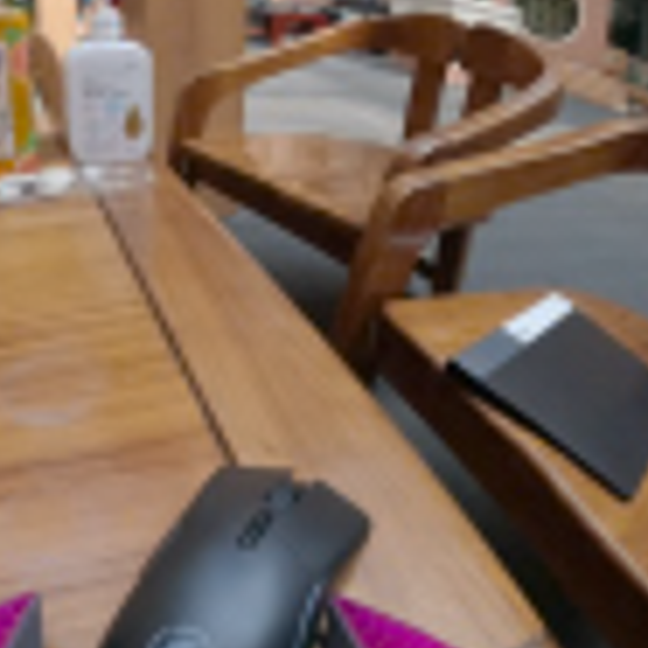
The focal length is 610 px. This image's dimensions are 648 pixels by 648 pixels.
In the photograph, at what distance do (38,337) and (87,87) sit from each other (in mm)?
333

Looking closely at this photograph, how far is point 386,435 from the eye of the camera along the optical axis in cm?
28.9

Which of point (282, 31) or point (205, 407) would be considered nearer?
point (205, 407)

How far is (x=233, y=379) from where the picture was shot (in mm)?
308

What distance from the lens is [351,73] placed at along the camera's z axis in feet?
18.628

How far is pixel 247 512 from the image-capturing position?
0.622 ft

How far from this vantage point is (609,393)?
64.8cm

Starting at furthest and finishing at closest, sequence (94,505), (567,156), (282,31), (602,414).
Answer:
1. (282,31)
2. (567,156)
3. (602,414)
4. (94,505)

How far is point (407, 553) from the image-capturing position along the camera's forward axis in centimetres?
22.7

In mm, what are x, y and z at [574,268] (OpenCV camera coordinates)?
(962, -223, 2166)

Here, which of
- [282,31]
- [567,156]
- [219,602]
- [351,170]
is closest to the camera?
[219,602]

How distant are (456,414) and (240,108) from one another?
1341 mm

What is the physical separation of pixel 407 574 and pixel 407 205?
1.819 feet

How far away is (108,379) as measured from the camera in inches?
11.58

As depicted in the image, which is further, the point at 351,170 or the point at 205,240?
the point at 351,170

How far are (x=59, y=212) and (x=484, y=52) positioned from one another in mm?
1146

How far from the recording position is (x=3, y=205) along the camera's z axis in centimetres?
47.8

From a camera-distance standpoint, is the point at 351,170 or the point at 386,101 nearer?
the point at 351,170

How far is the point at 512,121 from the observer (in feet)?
3.198

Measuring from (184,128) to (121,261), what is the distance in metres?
0.968

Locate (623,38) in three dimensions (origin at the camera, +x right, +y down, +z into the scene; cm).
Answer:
(407.7, -366.1, 643.1)

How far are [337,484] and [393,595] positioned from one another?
0.060 meters

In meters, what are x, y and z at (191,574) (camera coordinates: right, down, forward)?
(-0.037, 0.074, 0.166)
